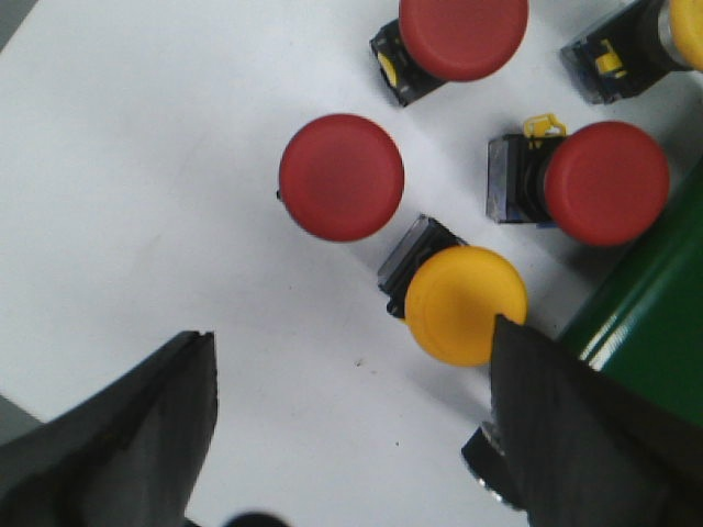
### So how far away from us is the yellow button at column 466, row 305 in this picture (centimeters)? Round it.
17

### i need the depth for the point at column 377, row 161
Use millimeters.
162

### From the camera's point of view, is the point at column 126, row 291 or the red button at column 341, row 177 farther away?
point at column 126, row 291

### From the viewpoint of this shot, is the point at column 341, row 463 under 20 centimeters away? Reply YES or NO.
NO

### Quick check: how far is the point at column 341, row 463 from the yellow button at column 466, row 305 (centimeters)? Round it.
13

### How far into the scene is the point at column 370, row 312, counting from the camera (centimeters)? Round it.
25

